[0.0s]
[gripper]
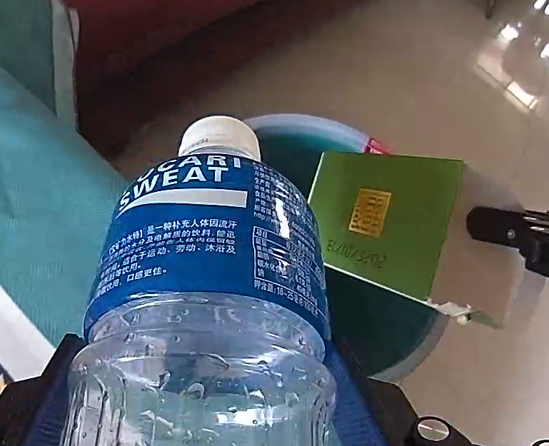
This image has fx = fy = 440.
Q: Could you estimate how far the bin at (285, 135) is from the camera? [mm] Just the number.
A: 375
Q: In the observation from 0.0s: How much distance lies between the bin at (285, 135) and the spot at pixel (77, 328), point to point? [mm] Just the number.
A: 246
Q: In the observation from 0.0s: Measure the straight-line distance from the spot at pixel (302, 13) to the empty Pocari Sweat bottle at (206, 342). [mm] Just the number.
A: 904
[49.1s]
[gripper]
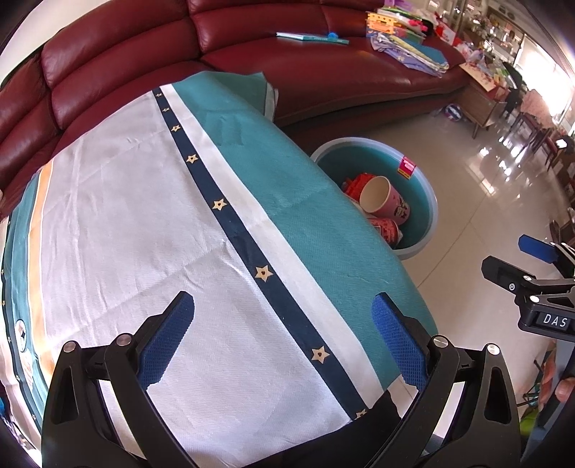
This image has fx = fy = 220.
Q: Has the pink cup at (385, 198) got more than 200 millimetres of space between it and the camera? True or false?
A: true
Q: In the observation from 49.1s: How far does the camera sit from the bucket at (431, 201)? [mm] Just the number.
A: 311
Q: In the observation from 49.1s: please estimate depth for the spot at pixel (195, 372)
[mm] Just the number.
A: 159
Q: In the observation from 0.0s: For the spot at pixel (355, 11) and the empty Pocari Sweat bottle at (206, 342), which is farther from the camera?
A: spot at pixel (355, 11)
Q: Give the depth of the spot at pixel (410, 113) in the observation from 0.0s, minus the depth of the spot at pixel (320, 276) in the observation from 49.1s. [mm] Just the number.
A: 896
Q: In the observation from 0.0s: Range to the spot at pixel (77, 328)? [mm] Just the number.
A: 193
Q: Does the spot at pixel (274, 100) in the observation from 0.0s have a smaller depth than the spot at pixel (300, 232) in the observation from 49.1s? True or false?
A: false
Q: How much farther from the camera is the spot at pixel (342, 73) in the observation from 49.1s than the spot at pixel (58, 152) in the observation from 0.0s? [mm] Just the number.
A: 327
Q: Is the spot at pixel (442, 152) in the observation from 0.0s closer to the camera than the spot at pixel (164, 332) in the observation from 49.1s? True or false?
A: false
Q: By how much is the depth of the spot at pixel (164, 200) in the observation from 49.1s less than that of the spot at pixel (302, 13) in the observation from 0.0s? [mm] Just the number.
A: 625
